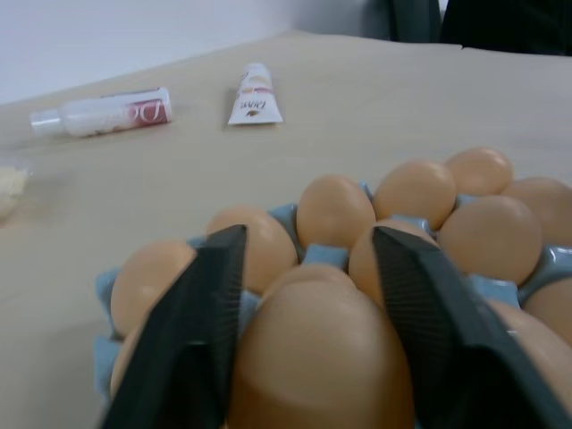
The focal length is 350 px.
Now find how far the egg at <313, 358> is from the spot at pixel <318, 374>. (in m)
0.003 meters
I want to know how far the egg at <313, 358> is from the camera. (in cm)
6.7 centimeters
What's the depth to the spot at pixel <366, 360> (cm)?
6.7 centimeters
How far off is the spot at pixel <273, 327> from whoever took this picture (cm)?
7.4 centimeters
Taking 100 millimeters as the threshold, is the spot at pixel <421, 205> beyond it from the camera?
yes
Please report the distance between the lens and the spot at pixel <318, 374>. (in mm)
65 millimeters
